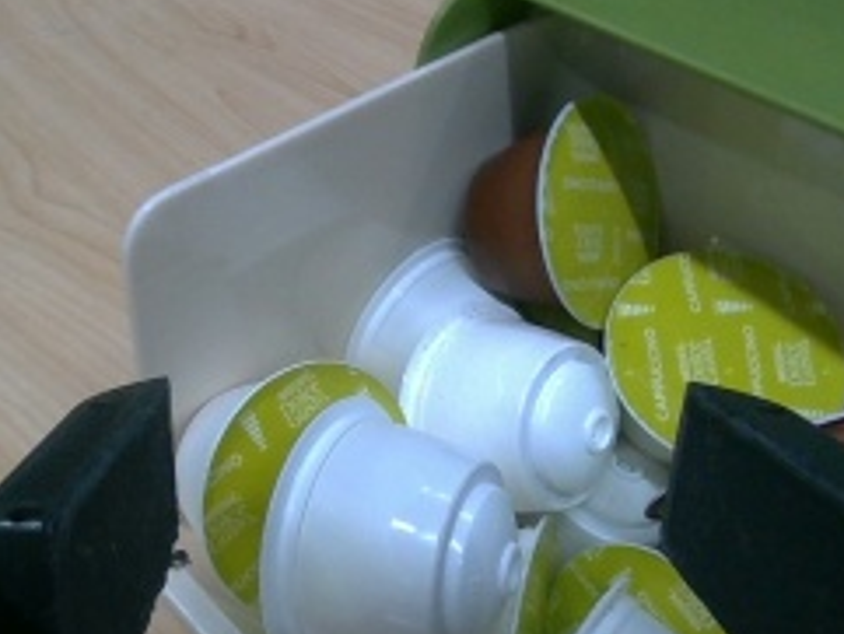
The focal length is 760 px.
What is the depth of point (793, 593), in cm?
7.7
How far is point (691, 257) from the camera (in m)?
0.18
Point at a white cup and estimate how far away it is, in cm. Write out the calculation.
Position in the image: (390, 527)
Edges: (264, 532), (516, 532)
Size in pixels = 516 - 264 = 252 px
Physical size ≈ 4.4 cm
Depth = focal length · physical size / size in pixels = 760 · 4.4 / 252 = 13.3 cm
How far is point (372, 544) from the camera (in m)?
0.12
